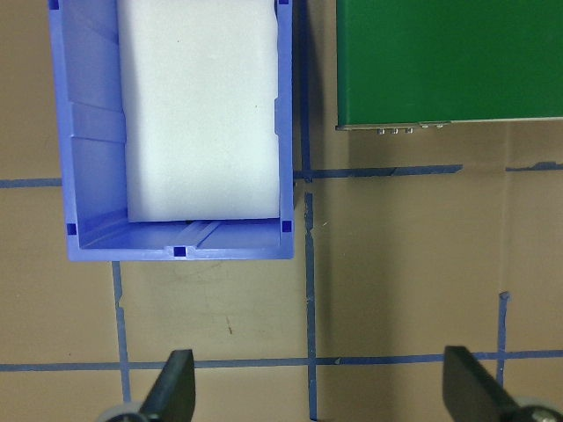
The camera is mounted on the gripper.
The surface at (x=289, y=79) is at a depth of 36 cm.
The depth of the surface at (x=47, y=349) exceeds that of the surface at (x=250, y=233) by 10 cm.
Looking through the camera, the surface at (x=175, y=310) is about 51 cm away.
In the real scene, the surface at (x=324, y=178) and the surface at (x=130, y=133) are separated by 22 cm, point to point.
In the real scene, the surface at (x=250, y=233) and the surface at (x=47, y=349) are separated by 33 cm, point to point.
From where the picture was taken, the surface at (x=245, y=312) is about 51 cm away.
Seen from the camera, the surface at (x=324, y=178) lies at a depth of 48 cm.
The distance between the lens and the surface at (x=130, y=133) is 45 cm.
